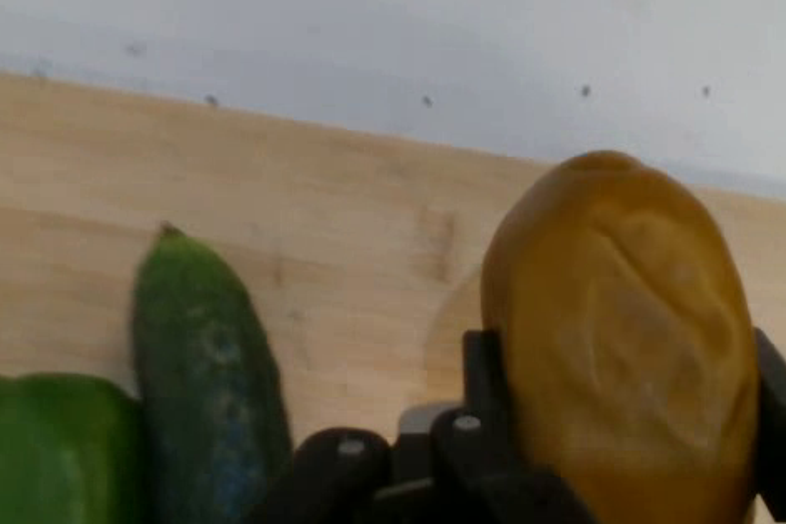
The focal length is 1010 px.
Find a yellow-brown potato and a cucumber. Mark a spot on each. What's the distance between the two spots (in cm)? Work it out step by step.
Yellow-brown potato: at (621, 327), depth ≈ 15.3 cm
Cucumber: at (202, 379), depth ≈ 26.3 cm
Offset across the image ≈ 9.2 cm
Depth offset = 26.3 - 15.3 = 11.0 cm
Distance = √(offset across the image² + depth offset²) = √(9.2² + 11.0²) = 14.3 cm
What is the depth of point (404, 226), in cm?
31.5
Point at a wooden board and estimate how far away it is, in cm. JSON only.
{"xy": [311, 211], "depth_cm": 31.9}
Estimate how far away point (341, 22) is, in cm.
35.6
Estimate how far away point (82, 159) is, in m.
0.328
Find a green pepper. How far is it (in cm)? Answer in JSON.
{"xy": [9, 494], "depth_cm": 23.7}
